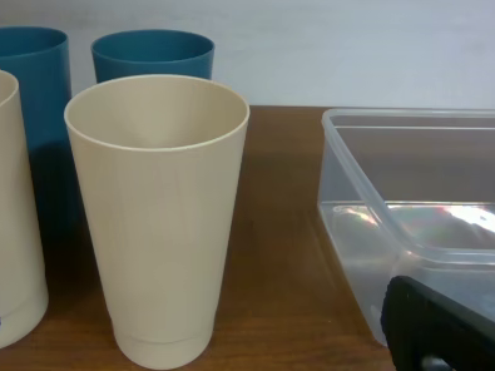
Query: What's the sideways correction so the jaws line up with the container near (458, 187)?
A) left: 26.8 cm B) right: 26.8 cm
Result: B)
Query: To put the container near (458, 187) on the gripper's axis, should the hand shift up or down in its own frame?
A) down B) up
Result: A)
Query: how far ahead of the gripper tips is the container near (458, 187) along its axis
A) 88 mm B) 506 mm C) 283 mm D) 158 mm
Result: C)
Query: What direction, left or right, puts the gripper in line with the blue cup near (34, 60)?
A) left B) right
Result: A)
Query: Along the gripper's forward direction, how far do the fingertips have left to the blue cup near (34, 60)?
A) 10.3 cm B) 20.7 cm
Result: B)
